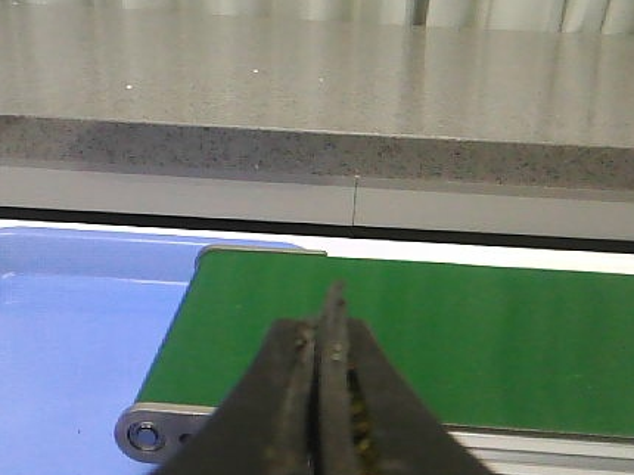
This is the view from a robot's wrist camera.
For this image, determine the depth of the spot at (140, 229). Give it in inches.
approx. 24.9 in

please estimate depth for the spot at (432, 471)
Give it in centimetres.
approx. 7.4 cm

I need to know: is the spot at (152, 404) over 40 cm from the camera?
no

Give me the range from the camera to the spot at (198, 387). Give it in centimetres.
approx. 32.6 cm

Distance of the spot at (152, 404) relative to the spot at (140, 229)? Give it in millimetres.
approx. 341 mm

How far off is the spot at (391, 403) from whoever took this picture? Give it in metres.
approx. 0.089 m

